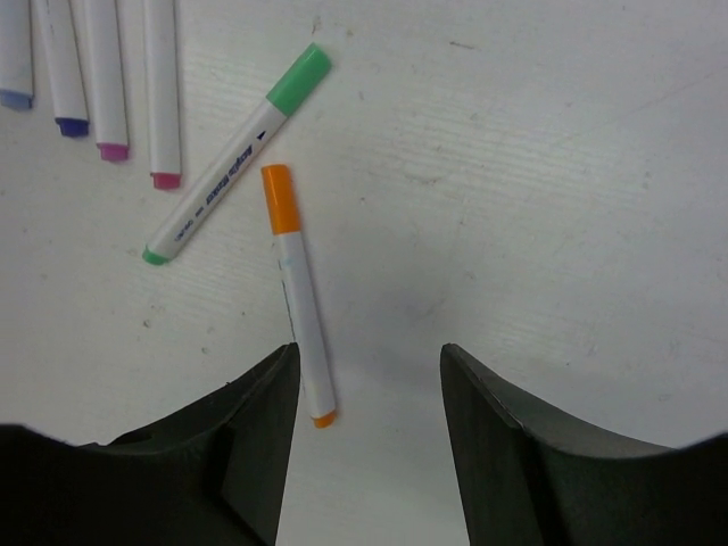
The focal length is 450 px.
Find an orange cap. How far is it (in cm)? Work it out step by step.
Pixel: (276, 175)
Edge pixels: (275, 165), (287, 232)
Apparent span = √((287 - 275)² + (232 - 165)²) = 68 px
True span ≈ 3.0 cm
Depth = focal length · true span / apparent span = 450 · 3.0 / 68 = 19.9 cm
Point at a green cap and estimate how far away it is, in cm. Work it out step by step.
Pixel: (309, 68)
Edge pixels: (277, 107), (323, 52)
Apparent span = √((323 - 277)² + (107 - 52)²) = 72 px
True span ≈ 3.0 cm
Depth = focal length · true span / apparent span = 450 · 3.0 / 72 = 18.8 cm
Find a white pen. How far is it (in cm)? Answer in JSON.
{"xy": [102, 25], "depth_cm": 19.4}
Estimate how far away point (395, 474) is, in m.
0.22
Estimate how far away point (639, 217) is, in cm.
19.3
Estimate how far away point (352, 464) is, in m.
0.22
